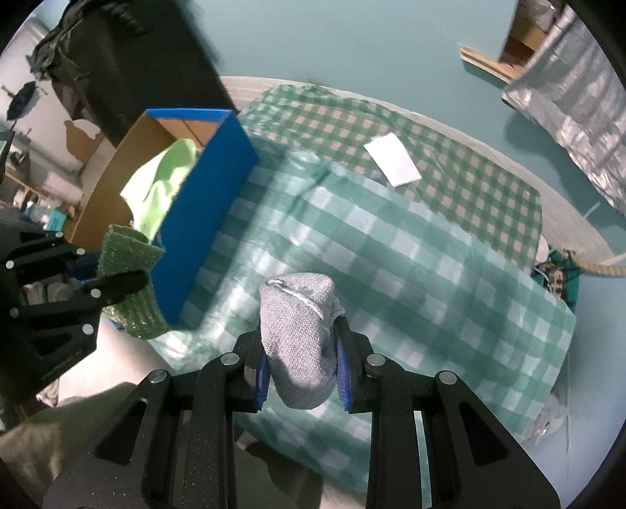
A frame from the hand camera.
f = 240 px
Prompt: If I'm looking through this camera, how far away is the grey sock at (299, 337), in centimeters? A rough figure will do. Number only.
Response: 9

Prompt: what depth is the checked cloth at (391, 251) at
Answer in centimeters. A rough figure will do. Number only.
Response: 29

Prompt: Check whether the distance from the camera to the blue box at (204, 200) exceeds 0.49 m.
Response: no

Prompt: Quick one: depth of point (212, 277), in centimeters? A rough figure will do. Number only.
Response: 33

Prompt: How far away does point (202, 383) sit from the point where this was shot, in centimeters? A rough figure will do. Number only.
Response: 6

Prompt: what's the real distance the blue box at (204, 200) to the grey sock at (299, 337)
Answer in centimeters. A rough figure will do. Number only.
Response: 25

